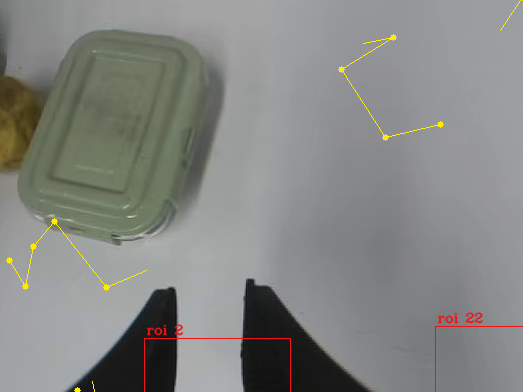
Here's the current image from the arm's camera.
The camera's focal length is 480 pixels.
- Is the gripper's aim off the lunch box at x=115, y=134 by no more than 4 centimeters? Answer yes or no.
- No
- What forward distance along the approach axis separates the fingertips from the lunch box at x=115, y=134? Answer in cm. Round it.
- Approximately 21 centimeters
